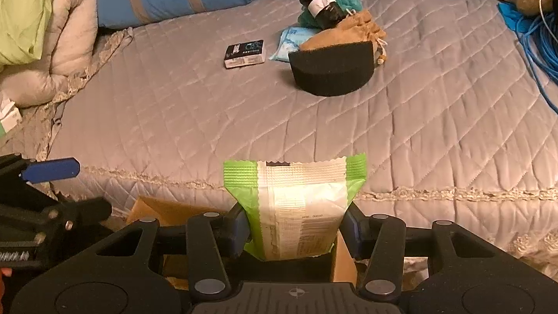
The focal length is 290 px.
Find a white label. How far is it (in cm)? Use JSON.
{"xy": [321, 4], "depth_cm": 41.8}
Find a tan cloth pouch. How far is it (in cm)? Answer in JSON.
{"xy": [347, 30], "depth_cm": 42.6}
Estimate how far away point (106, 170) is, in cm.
40.3
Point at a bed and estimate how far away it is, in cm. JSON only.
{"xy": [183, 112], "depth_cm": 43.5}
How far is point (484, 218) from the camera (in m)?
0.254
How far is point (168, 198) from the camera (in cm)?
36.3
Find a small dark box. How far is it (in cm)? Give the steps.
Pixel: (245, 53)
Edge pixels: (223, 58), (263, 51)
Size in pixels = sqrt((263 - 223)^2 + (58 - 51)^2) = 41 px
Physical size ≈ 7.1 cm
Distance from the camera = focal length * physical size / size in pixels = 290 * 7.1 / 41 = 50.2 cm
